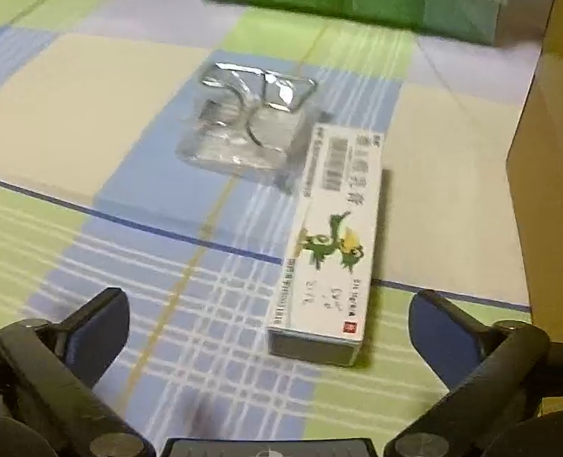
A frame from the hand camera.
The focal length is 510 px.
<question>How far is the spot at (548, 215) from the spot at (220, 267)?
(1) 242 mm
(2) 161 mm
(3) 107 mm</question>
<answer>2</answer>
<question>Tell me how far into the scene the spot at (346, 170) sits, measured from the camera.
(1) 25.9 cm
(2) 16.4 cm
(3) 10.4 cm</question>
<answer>1</answer>
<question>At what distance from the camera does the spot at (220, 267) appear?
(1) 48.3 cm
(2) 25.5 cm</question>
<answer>2</answer>
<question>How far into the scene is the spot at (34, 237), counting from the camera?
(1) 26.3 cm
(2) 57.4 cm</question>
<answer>1</answer>
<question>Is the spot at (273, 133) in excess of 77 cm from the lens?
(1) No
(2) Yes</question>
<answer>1</answer>
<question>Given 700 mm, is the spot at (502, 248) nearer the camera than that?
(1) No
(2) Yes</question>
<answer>2</answer>
